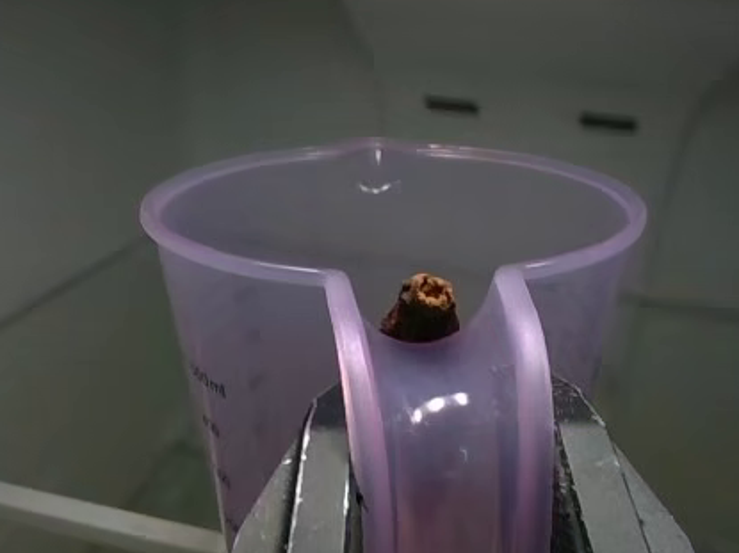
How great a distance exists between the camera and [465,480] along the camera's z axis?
0.267 feet

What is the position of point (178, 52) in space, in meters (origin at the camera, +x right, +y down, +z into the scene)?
(-0.113, -0.134, 0.429)

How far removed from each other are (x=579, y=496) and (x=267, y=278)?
0.161 ft

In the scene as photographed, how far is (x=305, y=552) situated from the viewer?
0.070 metres

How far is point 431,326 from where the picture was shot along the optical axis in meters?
0.111

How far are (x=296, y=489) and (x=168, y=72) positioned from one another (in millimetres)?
394

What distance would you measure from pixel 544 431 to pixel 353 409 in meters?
0.021

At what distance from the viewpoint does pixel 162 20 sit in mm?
407

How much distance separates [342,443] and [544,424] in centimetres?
2.2

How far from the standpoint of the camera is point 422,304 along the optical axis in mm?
113

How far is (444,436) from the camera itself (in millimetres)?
81

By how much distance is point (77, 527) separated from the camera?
211 mm

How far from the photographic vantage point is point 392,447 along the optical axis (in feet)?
0.264

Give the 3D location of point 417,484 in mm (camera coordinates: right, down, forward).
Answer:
(5, 23, 80)

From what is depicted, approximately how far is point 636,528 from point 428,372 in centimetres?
2.9

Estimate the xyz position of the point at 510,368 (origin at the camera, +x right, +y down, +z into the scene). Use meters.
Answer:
(0.016, 0.011, 0.083)

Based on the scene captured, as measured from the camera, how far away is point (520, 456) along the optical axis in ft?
0.257
